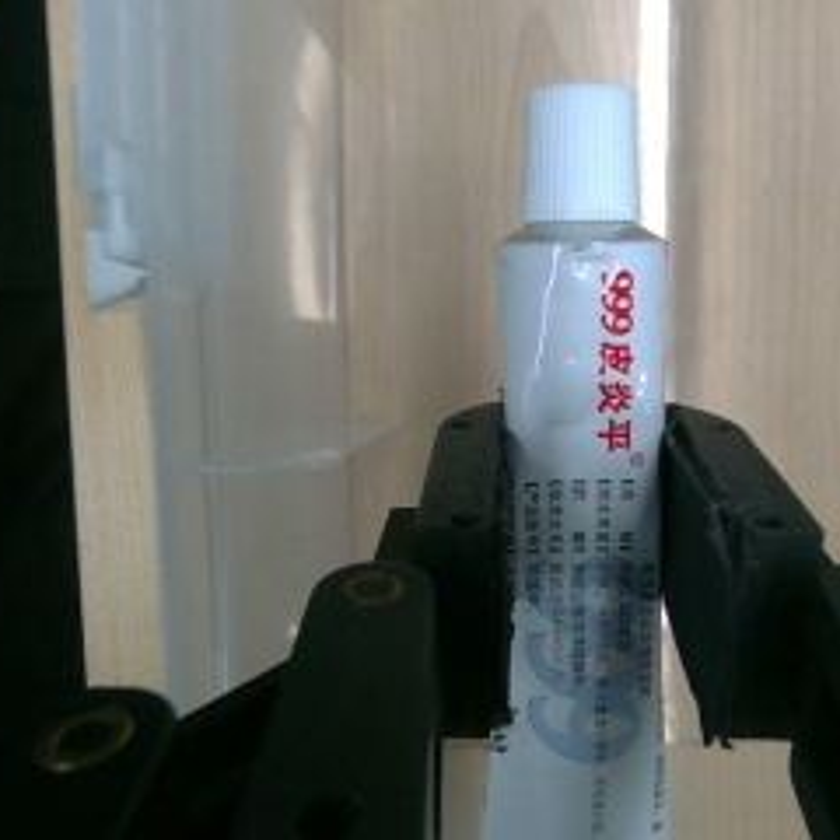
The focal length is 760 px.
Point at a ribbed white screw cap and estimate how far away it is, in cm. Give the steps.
Pixel: (582, 155)
Edges: (582, 85), (582, 222)
Apparent size = 222 − 85 = 137 px
True size ≈ 1.6 cm
Depth = focal length × true size ÷ apparent size = 760 × 1.6 ÷ 137 = 8.9 cm
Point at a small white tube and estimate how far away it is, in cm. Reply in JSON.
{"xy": [582, 404], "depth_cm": 9.3}
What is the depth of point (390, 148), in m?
0.200
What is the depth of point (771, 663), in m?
0.075
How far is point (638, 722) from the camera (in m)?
0.097
